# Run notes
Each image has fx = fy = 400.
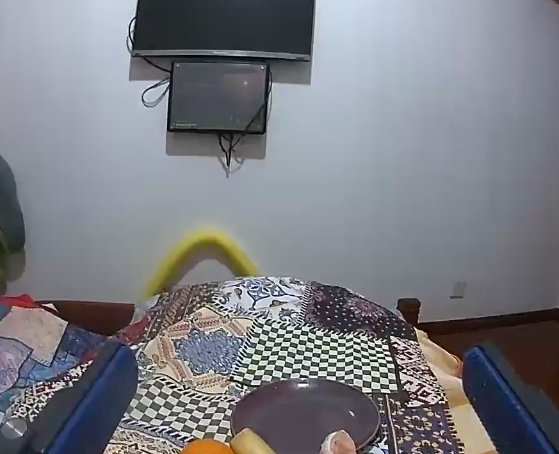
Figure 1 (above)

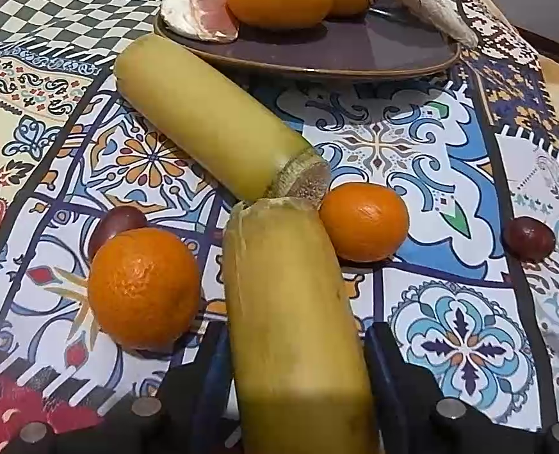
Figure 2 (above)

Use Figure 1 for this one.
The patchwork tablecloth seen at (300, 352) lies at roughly 2 ft from the camera.
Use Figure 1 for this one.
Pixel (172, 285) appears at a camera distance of 5 ft.
